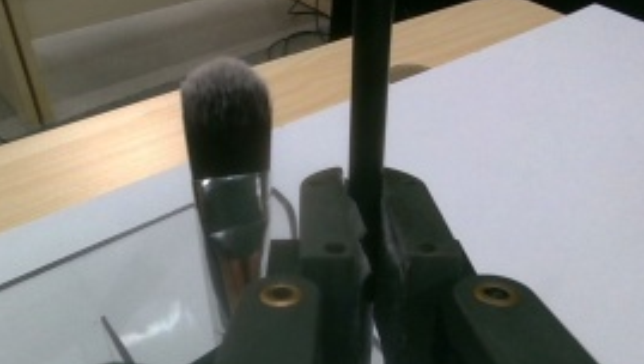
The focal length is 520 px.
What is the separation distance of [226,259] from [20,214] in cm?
22.6

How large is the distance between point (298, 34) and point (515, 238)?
1761mm

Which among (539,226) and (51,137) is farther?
(51,137)

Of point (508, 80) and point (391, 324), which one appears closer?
point (391, 324)

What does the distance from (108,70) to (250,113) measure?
5.352 feet

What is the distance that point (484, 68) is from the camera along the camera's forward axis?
402 millimetres

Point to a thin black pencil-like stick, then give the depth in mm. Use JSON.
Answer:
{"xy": [372, 73], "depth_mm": 89}

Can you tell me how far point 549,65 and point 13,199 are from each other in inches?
15.29

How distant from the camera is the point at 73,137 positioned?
325 mm

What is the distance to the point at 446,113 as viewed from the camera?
0.347 metres

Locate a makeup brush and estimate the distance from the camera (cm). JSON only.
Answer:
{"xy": [228, 173], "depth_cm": 11.1}

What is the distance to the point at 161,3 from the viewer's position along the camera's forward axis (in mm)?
1427

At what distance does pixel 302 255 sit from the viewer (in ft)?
0.255

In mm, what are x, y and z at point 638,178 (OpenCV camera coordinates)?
(188, -2, 312)

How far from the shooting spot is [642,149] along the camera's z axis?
336 millimetres

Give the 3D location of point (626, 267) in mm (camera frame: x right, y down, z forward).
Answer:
(148, 41, 255)

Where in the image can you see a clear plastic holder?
[17,360]

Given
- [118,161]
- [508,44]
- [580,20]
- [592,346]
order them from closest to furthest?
[592,346]
[118,161]
[508,44]
[580,20]

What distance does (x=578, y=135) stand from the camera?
1.122 feet

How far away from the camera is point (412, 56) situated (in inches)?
17.72
